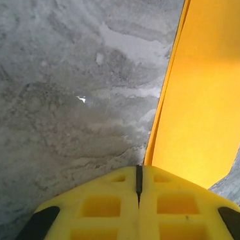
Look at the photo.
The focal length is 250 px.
Prompt: Is my end effector aligned on the folded orange paper at <227, 59> inside 2.5 centimetres? (Y/N)
Response: N

Prompt: Along the approach axis only, how far from the fingertips to the folded orange paper at <227, 59>? (in cm) Number only.
Response: 4.1

